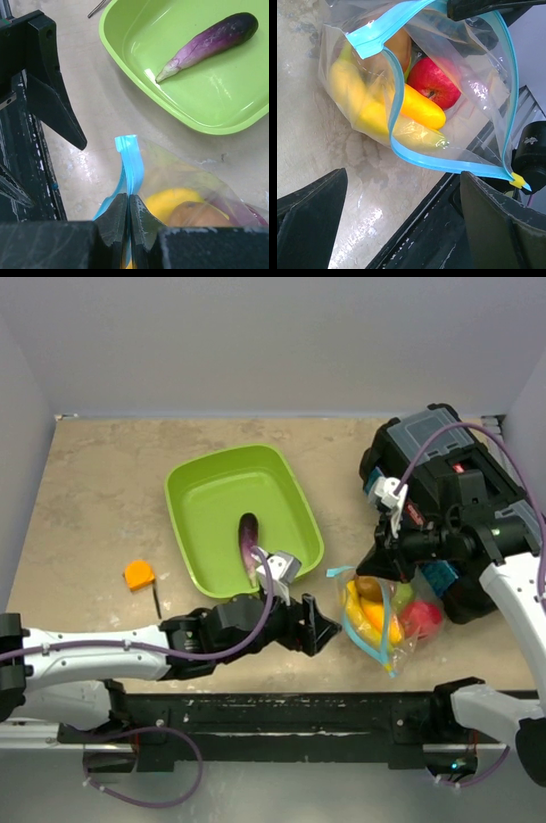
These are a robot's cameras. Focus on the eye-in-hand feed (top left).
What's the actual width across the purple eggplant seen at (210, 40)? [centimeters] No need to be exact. ~4 cm
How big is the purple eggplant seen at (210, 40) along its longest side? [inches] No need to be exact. ~6 in
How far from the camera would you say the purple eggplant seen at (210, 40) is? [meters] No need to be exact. ~0.36 m
